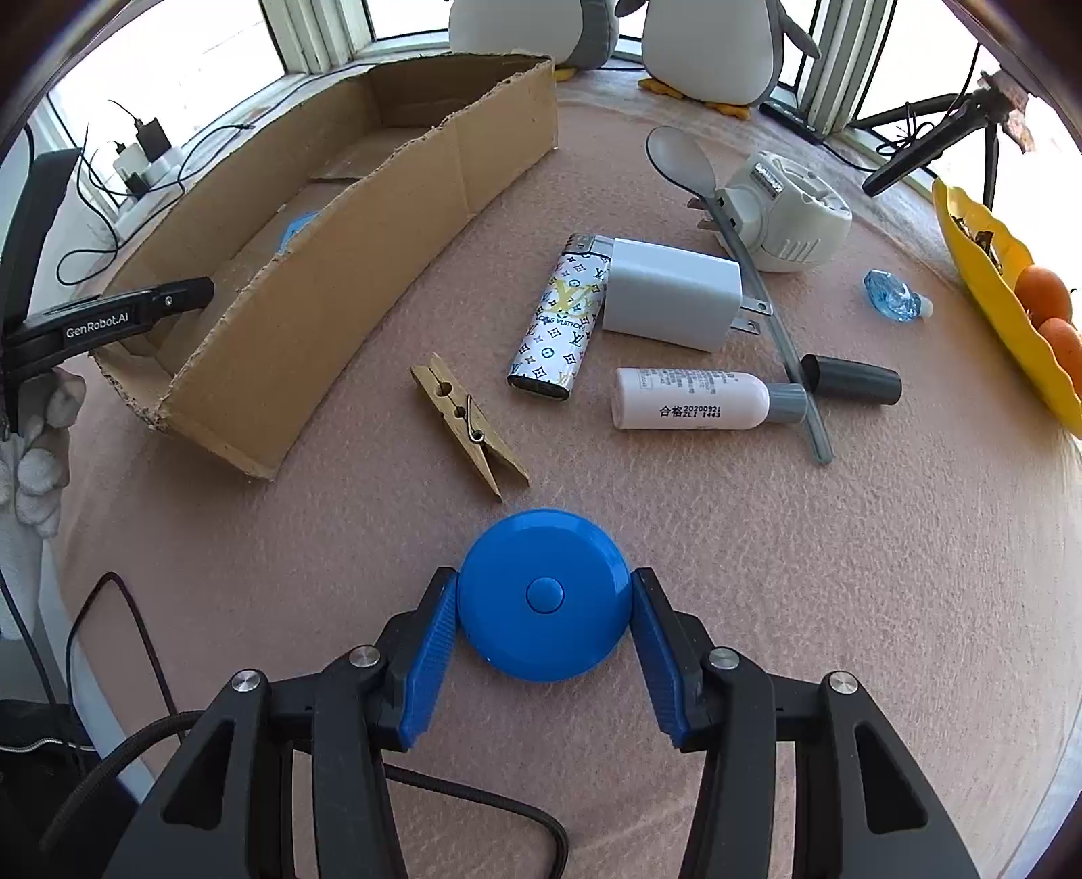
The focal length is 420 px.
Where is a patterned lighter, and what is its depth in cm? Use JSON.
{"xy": [546, 364], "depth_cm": 14.1}
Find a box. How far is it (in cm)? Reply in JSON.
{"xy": [404, 151], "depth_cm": 10.9}
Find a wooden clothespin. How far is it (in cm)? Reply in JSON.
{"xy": [467, 422], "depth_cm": 13.2}
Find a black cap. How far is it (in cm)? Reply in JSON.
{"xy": [847, 379], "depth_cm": 13.2}
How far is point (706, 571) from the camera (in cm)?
12.6
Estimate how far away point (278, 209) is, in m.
0.202
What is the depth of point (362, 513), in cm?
13.7
